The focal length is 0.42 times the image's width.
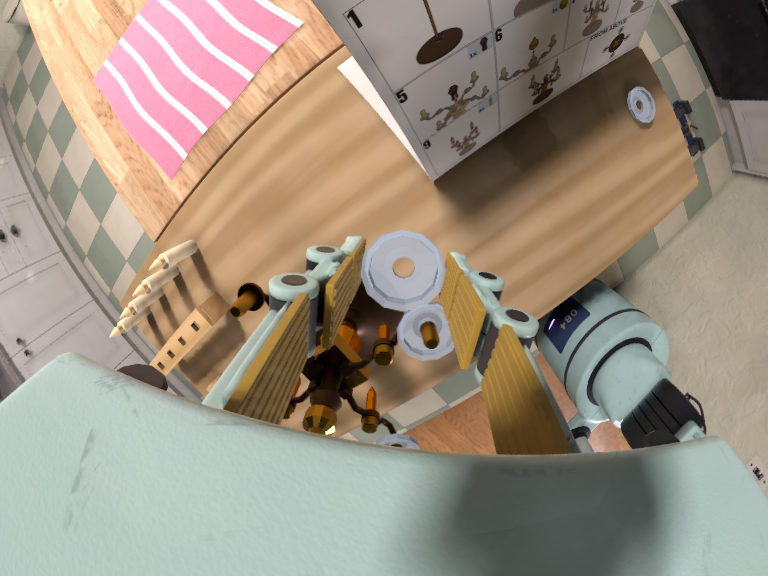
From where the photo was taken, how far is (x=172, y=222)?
1.363 feet

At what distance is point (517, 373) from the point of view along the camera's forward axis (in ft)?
0.312

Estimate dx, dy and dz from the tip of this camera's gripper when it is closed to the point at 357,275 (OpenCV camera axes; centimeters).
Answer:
(-2.8, -0.2, 0.0)

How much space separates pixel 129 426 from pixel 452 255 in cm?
20.0

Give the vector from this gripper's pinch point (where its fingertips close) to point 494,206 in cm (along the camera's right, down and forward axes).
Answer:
(13.4, -10.2, 19.9)

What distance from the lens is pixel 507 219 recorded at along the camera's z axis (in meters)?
0.404

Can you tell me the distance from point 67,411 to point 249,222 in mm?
434

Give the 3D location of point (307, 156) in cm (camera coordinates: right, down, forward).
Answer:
(-9.8, -16.9, 38.1)

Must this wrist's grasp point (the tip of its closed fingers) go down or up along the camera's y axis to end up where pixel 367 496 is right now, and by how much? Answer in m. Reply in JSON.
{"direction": "down", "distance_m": 0.025}

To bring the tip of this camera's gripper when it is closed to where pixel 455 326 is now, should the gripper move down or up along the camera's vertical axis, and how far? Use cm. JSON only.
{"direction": "down", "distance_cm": 2.6}

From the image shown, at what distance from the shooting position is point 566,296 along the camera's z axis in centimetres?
44.4

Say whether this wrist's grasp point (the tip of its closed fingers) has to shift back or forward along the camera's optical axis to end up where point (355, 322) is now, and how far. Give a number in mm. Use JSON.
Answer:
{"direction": "forward", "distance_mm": 224}

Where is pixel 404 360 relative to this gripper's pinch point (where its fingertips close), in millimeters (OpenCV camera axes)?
(20, 119, 293)

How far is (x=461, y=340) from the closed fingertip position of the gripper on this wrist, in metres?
0.065

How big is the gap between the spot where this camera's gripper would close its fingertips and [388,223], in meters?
0.227

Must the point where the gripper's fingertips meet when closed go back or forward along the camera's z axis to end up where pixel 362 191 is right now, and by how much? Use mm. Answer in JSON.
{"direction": "forward", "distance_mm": 198}

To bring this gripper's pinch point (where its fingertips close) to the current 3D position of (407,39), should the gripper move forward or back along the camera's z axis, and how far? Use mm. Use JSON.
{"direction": "back", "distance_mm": 34}

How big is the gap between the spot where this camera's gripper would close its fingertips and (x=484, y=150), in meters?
0.268

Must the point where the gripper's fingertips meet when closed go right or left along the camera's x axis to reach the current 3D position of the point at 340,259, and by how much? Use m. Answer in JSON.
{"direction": "left", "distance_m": 0.035}

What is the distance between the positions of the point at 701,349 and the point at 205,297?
5.133 ft
